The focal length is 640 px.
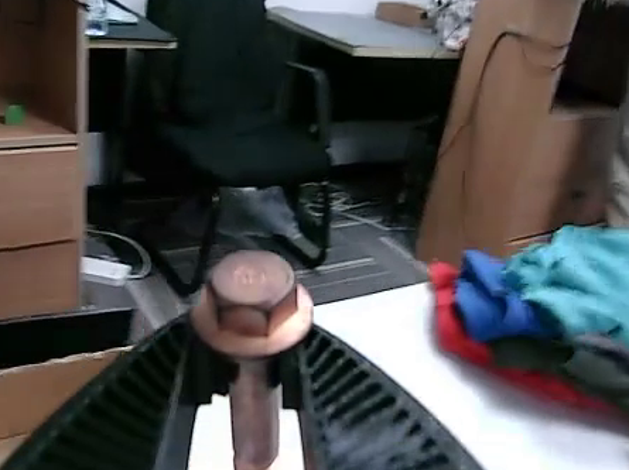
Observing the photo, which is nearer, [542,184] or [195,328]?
[195,328]

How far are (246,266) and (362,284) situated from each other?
250.3 cm

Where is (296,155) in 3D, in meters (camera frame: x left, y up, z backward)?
(0.074, 0.317, -2.542)

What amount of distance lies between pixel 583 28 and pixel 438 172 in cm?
76.2

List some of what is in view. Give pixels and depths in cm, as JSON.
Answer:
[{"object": "copper bolt", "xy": [253, 292], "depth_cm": 12.0}]

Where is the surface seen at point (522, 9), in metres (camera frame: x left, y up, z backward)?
(-0.717, 0.782, -2.230)

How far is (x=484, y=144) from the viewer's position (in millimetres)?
2484

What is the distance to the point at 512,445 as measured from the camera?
0.481 m

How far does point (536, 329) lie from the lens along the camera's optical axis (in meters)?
0.516

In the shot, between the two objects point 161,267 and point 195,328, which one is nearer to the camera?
point 195,328

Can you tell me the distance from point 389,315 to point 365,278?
2040 millimetres

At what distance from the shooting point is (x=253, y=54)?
9.116 ft

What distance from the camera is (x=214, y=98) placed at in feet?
8.978

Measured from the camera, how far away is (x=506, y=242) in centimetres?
246.4

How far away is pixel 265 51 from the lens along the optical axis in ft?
9.204

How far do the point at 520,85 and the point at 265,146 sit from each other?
99.5 centimetres

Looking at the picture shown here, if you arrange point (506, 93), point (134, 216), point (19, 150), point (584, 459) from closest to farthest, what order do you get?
point (584, 459) < point (19, 150) < point (506, 93) < point (134, 216)

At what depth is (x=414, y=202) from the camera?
3356 millimetres
